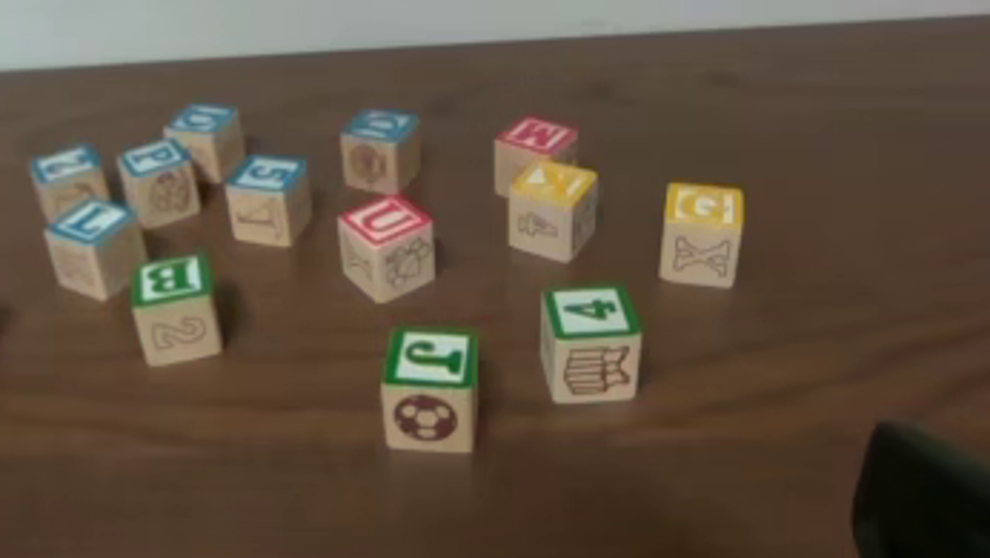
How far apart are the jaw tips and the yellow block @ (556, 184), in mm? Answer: 323
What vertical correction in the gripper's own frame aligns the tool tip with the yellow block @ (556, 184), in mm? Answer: 97 down
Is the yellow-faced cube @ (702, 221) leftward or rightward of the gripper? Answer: right
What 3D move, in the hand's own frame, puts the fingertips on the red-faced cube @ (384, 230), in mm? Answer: 6 to the right, 108 down, 274 forward
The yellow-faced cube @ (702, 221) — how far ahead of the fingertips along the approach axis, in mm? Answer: 265
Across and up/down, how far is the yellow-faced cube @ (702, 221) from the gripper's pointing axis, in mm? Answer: 135 to the right, 99 down
